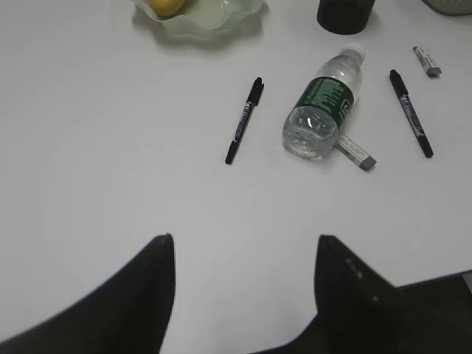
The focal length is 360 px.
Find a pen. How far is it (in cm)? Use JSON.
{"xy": [397, 82], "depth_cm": 48.5}
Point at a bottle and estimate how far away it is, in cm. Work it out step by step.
Pixel: (313, 123)
Endpoints: (306, 89), (349, 110)
Apparent size = √((349 - 306)² + (110 - 89)²) = 48 px
True size ≈ 5.4 cm
Distance = focal length × true size / apparent size = 360 × 5.4 / 48 = 40.5 cm
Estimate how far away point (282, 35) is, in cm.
55.1
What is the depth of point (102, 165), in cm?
41.2
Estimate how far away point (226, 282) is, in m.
0.341
